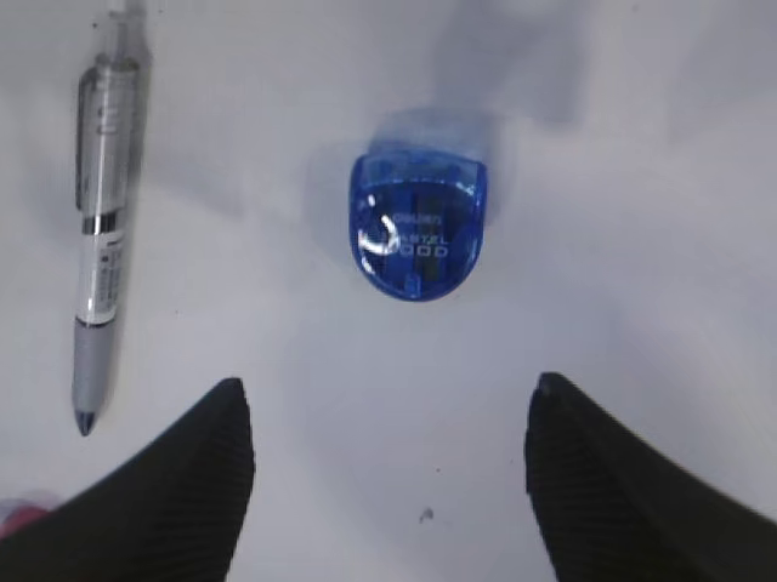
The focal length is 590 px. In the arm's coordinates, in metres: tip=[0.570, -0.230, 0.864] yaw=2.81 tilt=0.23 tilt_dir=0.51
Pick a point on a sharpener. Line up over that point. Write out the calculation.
Sharpener: pixel (419, 240)
Going straight down, the gripper lands at: (408, 265)
Gap right in the image ≈ 0.003 m
Gap up in the image ≈ 0.007 m
Image right, in the arm's axes = (cos(yaw), sin(yaw)) = (cos(2.81), sin(2.81)) = (-0.946, 0.326)
Image up, in the arm's axes = (-sin(yaw), cos(yaw)) = (-0.326, -0.946)
Move = gap right × image right + gap up × image up = 0.003 × (-0.946, 0.326) + 0.007 × (-0.326, -0.946) = (-0.005, -0.006) m
New position = tip + move = (0.570, -0.230) + (-0.005, -0.006) = (0.565, -0.236) m
Length of the move = √((-0.005)² + (-0.006)²) = 0.008 m
Lined up before moving (within 0.02 m)? 0.008 < 0.02, so yes
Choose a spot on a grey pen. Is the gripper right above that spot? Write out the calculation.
Grey pen: pixel (103, 230)
Going straight down, the gripper lands at: (408, 265)
Gap right in the image ≈ -0.092 m
Gap up in the image ≈ -0.003 m
Image right, in the arm's axes = (cos(yaw), sin(yaw)) = (cos(2.81), sin(2.81)) = (-0.946, 0.326)
Image up, in the arm's axes = (-sin(yaw), cos(yaw)) = (-0.326, -0.946)
Move = gap right × image right + gap up × image up = -0.092 × (-0.946, 0.326) + (-0.003) × (-0.326, -0.946) = (0.088, -0.027) m
New position = tip + move = (0.570, -0.230) + (0.088, -0.027) = (0.658, -0.257) m
Length of the move = √(0.088² + (-0.027)²) = 0.092 m
Lined up (within 0.02 m)? 0.092 ≥ 0.02, so no
